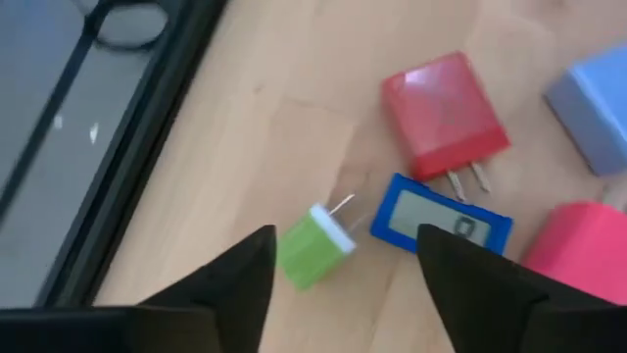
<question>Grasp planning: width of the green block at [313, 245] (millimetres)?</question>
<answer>33 millimetres</answer>
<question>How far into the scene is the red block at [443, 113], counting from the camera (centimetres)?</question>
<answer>15.0 centimetres</answer>
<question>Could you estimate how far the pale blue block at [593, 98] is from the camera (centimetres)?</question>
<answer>14.8 centimetres</answer>
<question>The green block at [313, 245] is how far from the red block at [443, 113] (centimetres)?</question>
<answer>8.7 centimetres</answer>
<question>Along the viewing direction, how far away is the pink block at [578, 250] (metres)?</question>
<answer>0.129 metres</answer>
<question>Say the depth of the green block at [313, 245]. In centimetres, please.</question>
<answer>14.5 centimetres</answer>
